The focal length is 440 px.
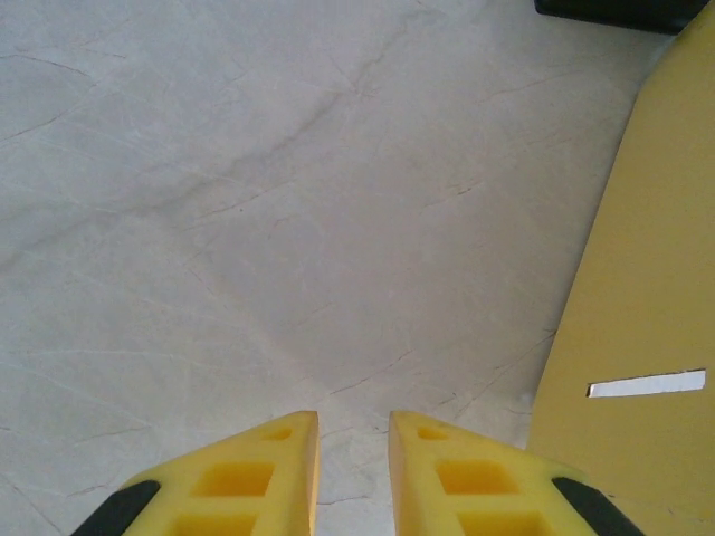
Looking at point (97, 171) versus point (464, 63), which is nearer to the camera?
point (97, 171)

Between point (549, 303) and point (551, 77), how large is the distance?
13.0 cm

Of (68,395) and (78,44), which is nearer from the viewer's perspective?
(68,395)

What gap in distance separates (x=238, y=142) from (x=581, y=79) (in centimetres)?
19.8

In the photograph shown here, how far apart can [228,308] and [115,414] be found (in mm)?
55

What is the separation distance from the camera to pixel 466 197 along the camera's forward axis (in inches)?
8.40

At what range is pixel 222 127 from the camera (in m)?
0.19

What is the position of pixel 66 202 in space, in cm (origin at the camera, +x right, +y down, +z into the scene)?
(-11.2, -2.6, 17.1)

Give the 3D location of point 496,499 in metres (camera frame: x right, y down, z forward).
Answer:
(0.020, 0.031, 0.059)

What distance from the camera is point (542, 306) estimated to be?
0.21 metres

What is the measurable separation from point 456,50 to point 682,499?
21.9 cm

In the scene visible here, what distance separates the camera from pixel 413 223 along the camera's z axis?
20.3 cm

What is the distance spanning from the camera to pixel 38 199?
0.554 ft

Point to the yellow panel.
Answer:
(637,335)

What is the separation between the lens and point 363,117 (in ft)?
0.69

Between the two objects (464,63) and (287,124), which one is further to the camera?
(464,63)

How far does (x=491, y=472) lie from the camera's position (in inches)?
2.77

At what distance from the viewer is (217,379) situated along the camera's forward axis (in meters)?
0.17
